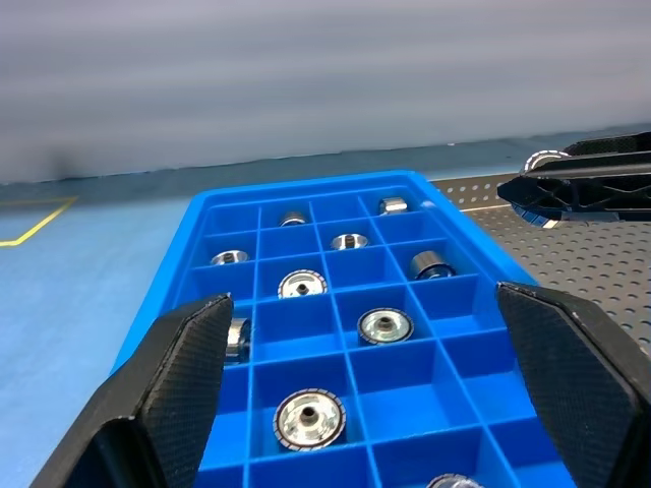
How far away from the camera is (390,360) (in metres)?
0.216

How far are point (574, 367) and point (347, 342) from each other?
0.192 metres

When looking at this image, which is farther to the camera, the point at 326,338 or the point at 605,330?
the point at 326,338

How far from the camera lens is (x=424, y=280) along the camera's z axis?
265mm

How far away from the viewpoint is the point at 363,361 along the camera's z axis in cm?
21.4

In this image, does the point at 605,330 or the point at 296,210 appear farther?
the point at 296,210

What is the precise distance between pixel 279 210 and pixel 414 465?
0.848 ft

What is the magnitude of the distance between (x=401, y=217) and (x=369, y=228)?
30 mm

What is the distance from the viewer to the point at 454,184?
45.0 cm

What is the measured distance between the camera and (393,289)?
262 mm

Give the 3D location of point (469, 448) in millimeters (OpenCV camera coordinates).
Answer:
(61, 86, 170)

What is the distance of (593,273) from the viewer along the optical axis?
13.84 inches

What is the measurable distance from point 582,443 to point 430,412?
0.496 feet

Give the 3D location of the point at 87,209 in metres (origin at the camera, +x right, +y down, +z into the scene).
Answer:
(-0.300, -0.047, 0.506)

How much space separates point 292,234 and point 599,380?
284 millimetres

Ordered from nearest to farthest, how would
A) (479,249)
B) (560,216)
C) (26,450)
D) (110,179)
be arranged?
(560,216) → (26,450) → (479,249) → (110,179)

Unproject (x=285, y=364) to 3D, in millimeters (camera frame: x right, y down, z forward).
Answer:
(-21, 61, 207)

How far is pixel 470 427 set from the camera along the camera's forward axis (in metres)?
0.164

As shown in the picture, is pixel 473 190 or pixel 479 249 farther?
pixel 473 190

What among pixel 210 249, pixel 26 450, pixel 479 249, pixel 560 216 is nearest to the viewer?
pixel 560 216

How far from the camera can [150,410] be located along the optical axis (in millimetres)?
61

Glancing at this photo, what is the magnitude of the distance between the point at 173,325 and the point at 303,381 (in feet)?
0.485

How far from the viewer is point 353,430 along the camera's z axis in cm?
18.8
